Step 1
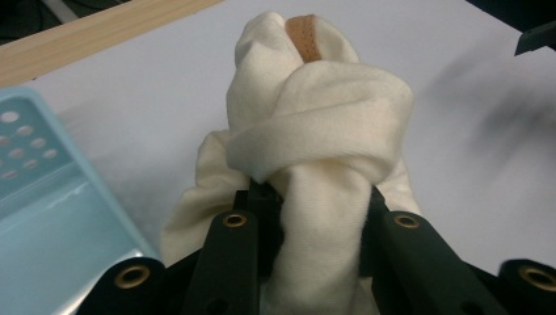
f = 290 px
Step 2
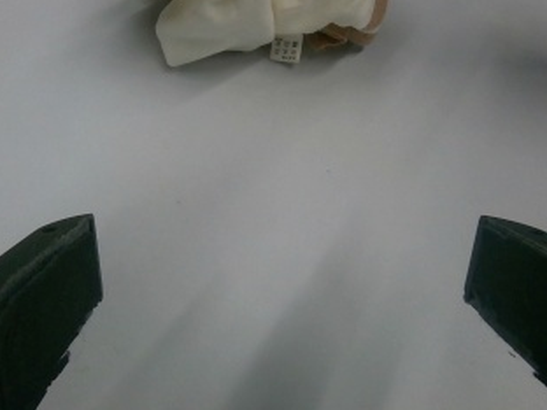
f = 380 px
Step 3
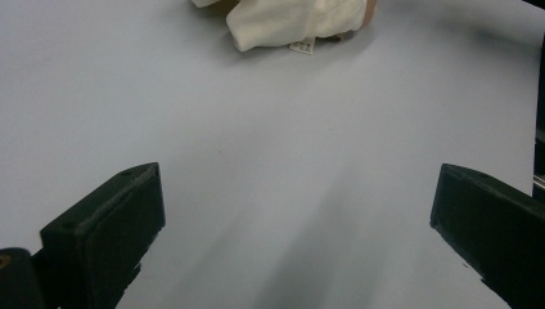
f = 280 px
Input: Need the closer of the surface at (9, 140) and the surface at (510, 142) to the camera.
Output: surface at (9, 140)
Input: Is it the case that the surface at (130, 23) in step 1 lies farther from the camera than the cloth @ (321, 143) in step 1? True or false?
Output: true
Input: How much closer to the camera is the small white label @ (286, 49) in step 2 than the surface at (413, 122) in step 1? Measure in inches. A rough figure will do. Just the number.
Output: 4
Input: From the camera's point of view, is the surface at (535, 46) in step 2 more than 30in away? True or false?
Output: false
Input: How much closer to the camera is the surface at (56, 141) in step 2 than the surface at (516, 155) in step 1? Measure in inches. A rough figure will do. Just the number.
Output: 6
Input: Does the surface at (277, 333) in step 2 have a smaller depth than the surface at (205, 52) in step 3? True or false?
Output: true
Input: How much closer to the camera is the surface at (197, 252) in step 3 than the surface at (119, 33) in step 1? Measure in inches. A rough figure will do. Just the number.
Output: 10
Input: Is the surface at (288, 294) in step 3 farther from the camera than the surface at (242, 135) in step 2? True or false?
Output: false
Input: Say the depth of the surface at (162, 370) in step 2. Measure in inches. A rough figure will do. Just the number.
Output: 5
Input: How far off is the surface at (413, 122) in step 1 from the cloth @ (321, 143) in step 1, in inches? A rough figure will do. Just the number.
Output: 12
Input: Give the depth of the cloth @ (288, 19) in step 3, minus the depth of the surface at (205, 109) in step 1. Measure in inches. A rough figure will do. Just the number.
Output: -4
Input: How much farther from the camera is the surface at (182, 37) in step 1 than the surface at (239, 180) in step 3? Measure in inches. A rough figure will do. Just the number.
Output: 8
